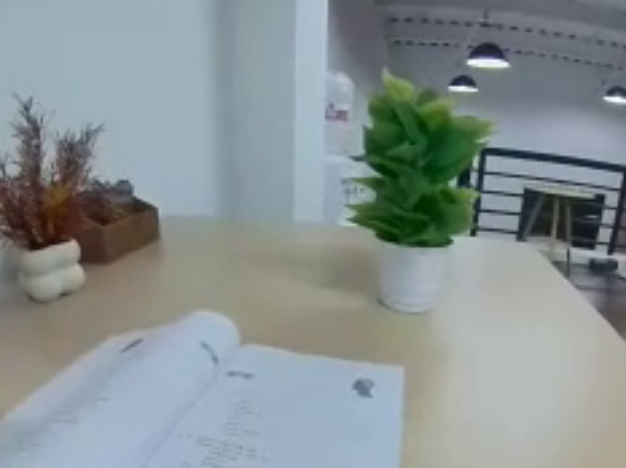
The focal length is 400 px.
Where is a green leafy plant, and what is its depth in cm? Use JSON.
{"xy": [423, 143], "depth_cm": 42.9}
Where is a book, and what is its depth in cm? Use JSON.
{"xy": [173, 420], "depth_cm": 30.1}
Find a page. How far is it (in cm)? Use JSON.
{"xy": [71, 450], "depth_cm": 23.9}
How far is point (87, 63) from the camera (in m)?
0.757
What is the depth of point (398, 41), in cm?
472.1
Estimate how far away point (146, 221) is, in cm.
81.4
